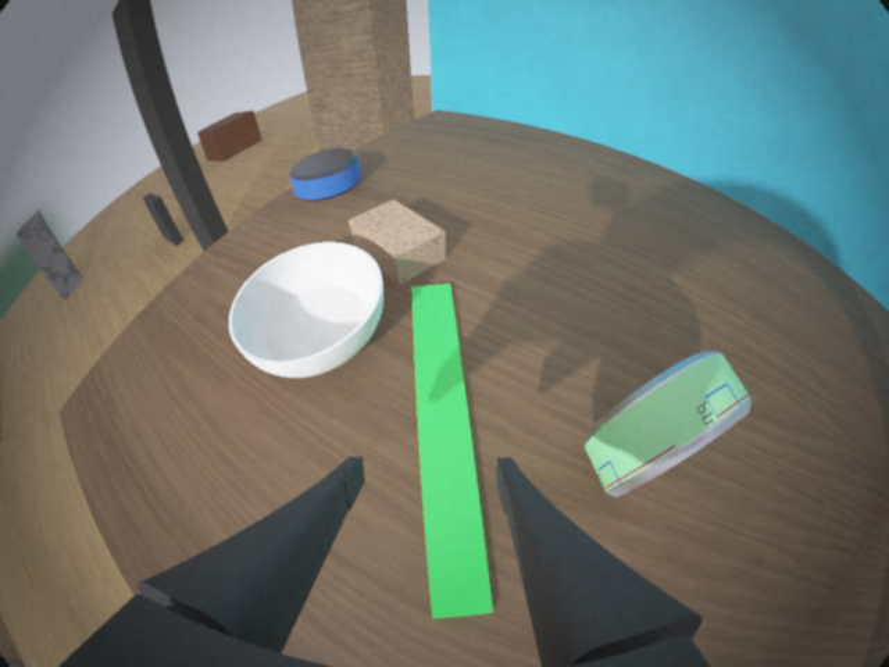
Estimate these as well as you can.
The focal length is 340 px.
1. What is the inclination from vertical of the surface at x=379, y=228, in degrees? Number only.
90
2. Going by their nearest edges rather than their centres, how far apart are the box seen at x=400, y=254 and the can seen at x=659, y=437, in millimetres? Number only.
170
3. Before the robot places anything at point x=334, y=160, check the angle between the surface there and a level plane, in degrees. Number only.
1
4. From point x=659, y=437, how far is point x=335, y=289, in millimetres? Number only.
230
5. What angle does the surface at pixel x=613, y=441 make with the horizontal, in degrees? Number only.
73
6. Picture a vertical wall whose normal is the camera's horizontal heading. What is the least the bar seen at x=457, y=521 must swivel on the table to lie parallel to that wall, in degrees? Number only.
85
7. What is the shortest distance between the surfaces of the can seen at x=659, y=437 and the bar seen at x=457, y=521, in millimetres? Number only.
58
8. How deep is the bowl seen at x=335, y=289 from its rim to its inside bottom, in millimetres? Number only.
32
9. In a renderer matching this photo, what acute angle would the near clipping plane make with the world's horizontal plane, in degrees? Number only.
38
